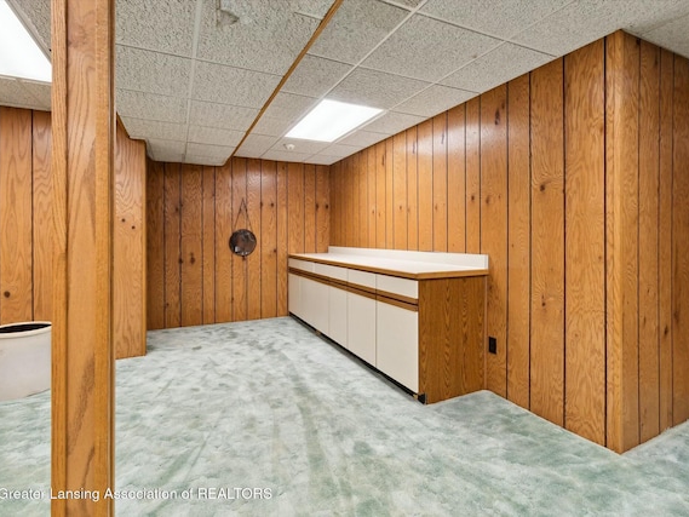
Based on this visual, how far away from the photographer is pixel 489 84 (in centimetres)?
251

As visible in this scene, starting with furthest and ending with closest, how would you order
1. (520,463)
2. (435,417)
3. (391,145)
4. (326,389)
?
(391,145) → (326,389) → (435,417) → (520,463)

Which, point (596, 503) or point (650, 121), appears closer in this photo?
point (596, 503)

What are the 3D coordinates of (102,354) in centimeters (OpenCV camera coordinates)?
(-57, 22, 88)

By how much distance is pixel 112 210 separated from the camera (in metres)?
0.91

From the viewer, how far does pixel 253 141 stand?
160 inches

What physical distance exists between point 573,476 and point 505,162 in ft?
6.12

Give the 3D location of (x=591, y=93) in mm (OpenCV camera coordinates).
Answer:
(1348, -898, 2018)

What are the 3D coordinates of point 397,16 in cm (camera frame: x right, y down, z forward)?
(26, -116, 177)

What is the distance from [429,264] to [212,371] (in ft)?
6.78

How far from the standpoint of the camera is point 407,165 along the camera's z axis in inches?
143

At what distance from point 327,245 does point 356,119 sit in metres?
2.41

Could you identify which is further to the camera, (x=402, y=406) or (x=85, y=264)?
(x=402, y=406)

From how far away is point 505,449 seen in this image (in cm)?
195

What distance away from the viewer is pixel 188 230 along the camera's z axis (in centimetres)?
475

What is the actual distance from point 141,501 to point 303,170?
4.42 m

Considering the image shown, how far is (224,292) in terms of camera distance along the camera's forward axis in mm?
4938

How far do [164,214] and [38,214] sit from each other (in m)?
1.44

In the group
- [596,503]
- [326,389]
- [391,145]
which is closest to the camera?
[596,503]

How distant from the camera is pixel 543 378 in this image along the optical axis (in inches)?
91.3

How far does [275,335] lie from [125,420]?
2047 millimetres

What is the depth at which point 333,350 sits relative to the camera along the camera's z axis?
3.70 metres

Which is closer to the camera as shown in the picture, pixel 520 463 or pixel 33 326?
pixel 520 463
